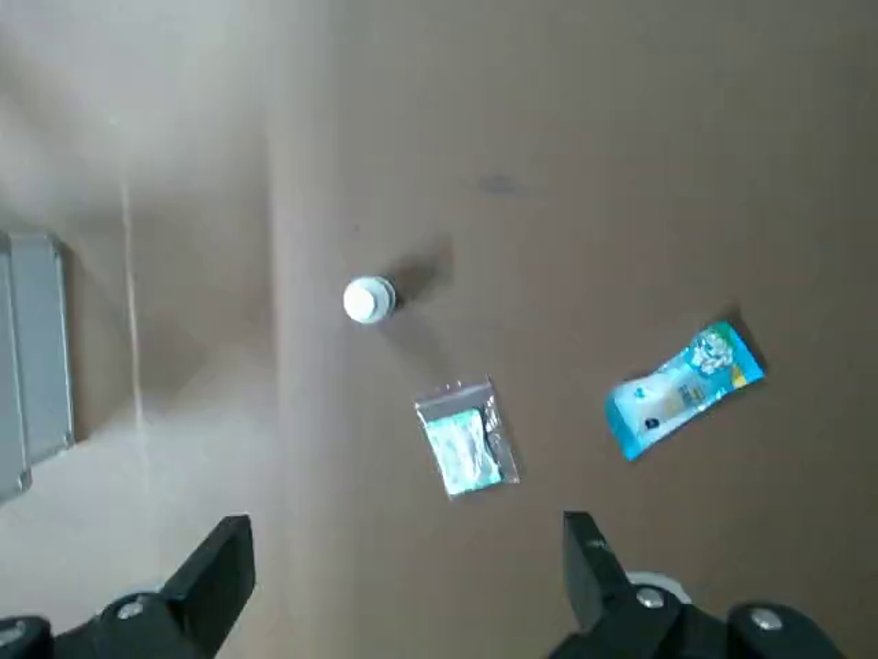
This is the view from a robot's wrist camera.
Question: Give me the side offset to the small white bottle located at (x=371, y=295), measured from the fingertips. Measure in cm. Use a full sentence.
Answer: The left/right displacement of the small white bottle located at (x=371, y=295) relative to the tool tip is 5.8 cm to the left.

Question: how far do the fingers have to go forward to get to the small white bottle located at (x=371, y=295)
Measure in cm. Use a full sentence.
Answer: The fingertips would draw level with the small white bottle located at (x=371, y=295) after a forward move of 35.1 cm.

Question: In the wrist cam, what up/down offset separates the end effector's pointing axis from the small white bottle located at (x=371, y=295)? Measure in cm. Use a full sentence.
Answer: Viewed through the wrist-mounted camera, the small white bottle located at (x=371, y=295) is displaced vertically from the gripper's boresight by 4.8 cm up.

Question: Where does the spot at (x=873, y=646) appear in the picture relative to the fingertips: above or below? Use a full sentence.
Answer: The spot at (x=873, y=646) appears below the fingertips in the picture.

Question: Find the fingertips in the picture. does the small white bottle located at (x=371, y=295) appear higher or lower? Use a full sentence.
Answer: In the picture, the small white bottle located at (x=371, y=295) appears higher than the fingertips.

